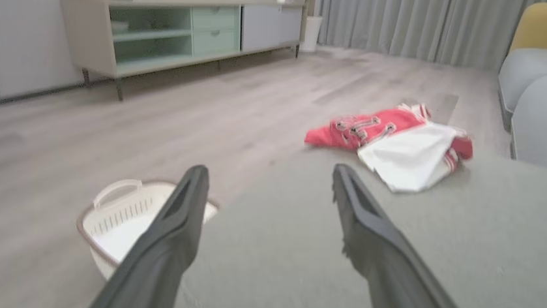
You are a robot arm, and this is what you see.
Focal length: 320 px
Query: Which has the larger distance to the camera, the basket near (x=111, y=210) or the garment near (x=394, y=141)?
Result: the basket
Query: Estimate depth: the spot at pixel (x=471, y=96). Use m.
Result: 2.256 m
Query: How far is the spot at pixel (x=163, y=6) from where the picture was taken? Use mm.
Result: 1729 mm
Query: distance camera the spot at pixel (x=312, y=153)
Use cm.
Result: 49.5 cm
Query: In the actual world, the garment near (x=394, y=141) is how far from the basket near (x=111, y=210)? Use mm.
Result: 607 mm
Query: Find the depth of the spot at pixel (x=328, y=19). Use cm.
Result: 392.1 cm
